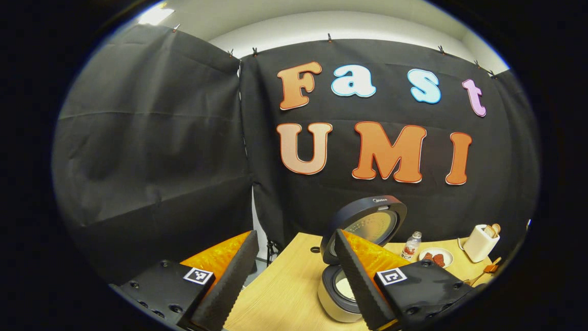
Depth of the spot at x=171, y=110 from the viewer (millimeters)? 546 millimeters
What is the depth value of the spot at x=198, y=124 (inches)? 27.3 inches
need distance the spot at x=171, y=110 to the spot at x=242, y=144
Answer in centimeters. 53.0 centimeters
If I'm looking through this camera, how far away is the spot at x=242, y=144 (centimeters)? 101.3 centimeters
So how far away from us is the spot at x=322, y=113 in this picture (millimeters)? 789 millimeters
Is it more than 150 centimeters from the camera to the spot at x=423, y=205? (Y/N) N
